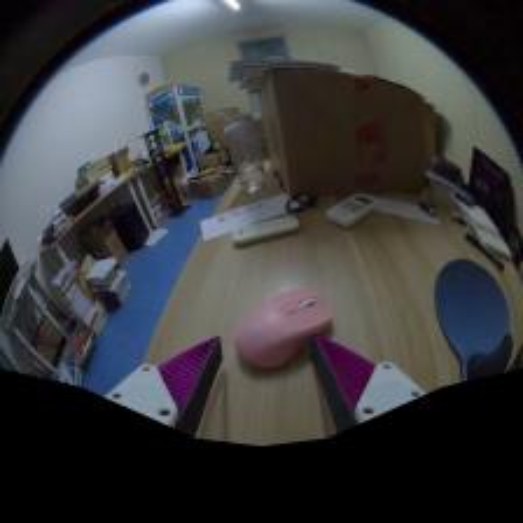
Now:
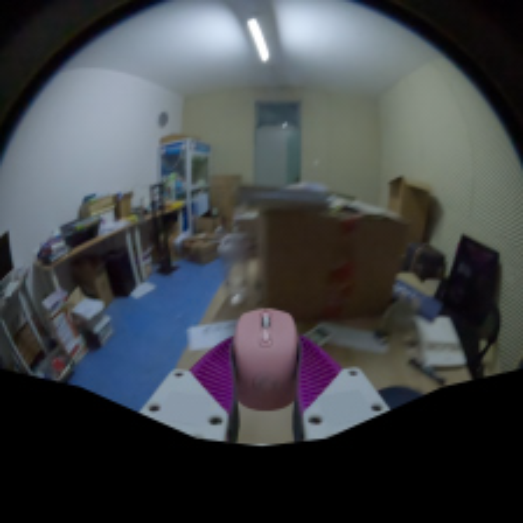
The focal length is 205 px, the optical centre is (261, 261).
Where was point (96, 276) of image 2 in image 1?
[106, 236]
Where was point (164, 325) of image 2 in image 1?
[183, 263]
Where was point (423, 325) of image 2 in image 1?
[465, 207]
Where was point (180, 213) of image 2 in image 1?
[182, 155]
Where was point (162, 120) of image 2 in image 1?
[143, 80]
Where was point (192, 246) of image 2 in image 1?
[200, 181]
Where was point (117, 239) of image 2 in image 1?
[121, 194]
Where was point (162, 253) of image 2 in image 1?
[170, 197]
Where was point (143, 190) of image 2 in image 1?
[138, 143]
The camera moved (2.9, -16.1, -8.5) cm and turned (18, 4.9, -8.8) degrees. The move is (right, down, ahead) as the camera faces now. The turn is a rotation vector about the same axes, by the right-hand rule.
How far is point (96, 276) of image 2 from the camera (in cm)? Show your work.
Match in image 1: (106, 236)
Lens distortion: too large to triangulate
Depth ~ 152.8 cm
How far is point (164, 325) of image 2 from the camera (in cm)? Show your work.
Match in image 1: (183, 263)
Lens distortion: too large to triangulate
Depth ~ 155.1 cm
